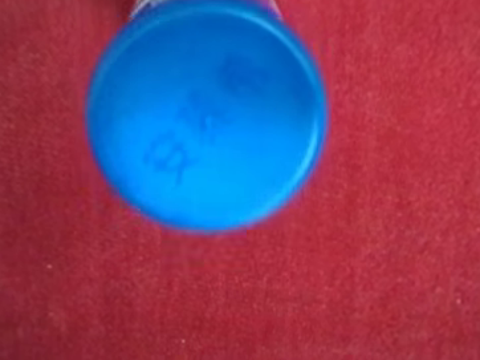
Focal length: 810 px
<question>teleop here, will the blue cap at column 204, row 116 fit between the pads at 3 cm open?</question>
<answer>No</answer>
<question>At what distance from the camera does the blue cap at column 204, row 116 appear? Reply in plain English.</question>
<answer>Measured from the camera, the blue cap at column 204, row 116 is 16.6 cm away.</answer>
